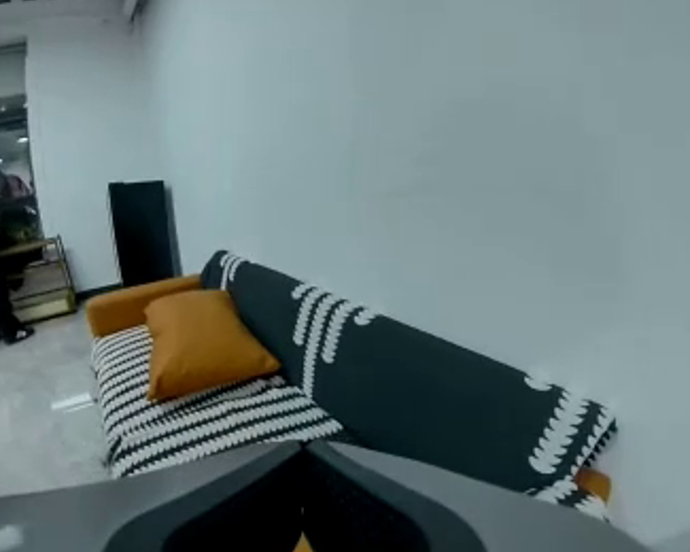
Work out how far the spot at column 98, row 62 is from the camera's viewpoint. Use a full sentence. From where the picture was taken, the spot at column 98, row 62 is about 2246mm away.
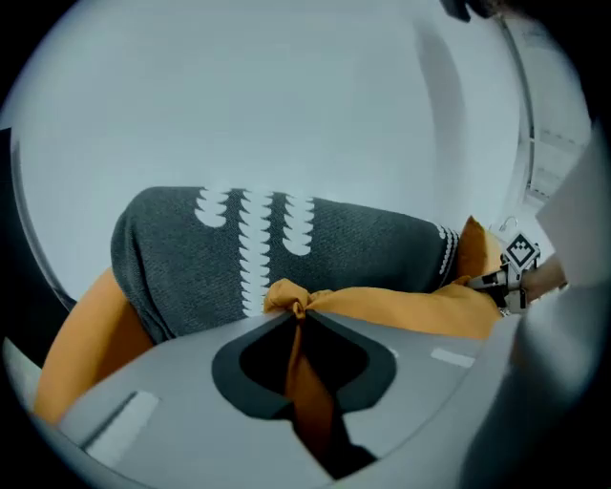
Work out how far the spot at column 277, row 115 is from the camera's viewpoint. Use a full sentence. From where the picture was taken, the spot at column 277, row 115 is about 192mm away.
